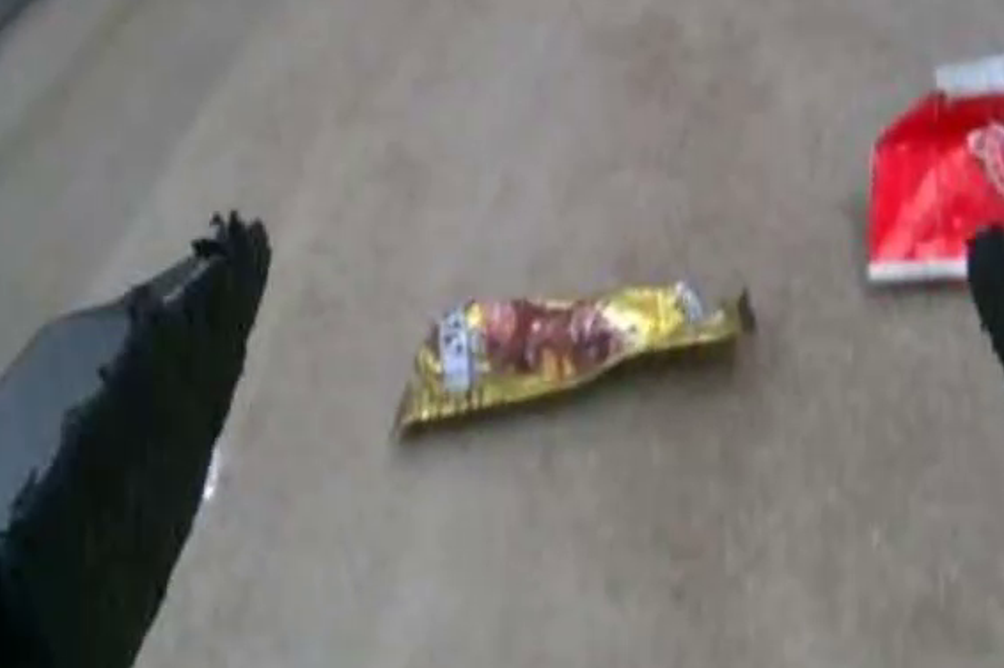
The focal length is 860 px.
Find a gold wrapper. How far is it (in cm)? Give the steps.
Position in the image: (564, 341)
Edges: (411, 374), (746, 293)
Apparent size = √((746 − 411)² + (374 − 293)²) = 345 px
True size ≈ 19.7 cm
Distance = focal length × true size / apparent size = 860 × 19.7 / 345 = 49.1 cm
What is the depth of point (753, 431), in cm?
44.6
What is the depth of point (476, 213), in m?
0.59
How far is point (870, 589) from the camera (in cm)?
38.6
